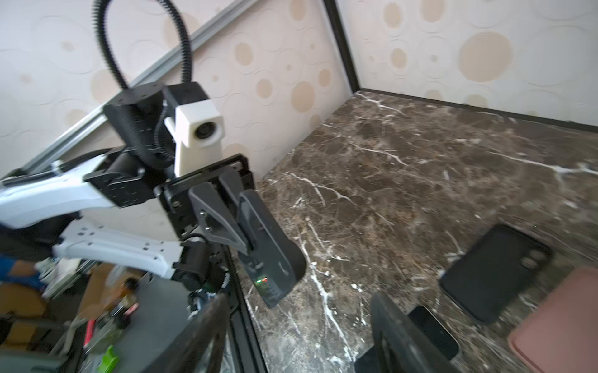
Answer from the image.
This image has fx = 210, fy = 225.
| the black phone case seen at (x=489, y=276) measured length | 15.2 centimeters |
